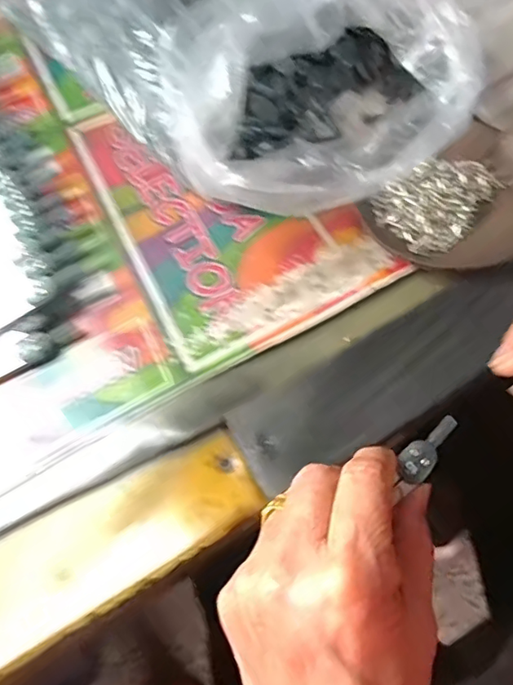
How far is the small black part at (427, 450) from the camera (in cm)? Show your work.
Endpoints: (449, 415), (404, 483)
True span ≈ 3.6 cm
Span in the image = √((449 − 404)² + (483 − 415)²) = 82 px
Focal length ≈ 550 px
Distance from the camera = focal length × true span ÷ span in the image = 550 × 3.6 ÷ 82 = 24.1 cm
